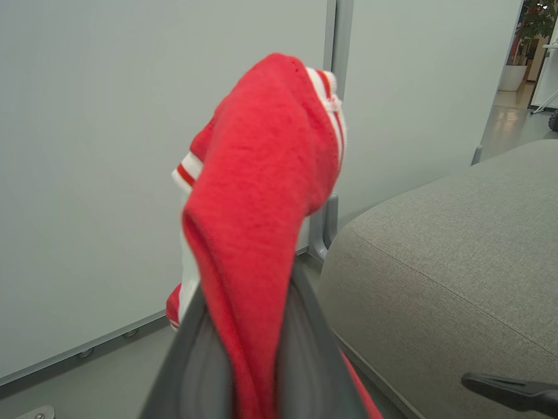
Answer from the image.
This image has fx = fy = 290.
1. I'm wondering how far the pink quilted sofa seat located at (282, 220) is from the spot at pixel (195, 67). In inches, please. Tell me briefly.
The camera can't see the pink quilted sofa seat from here.
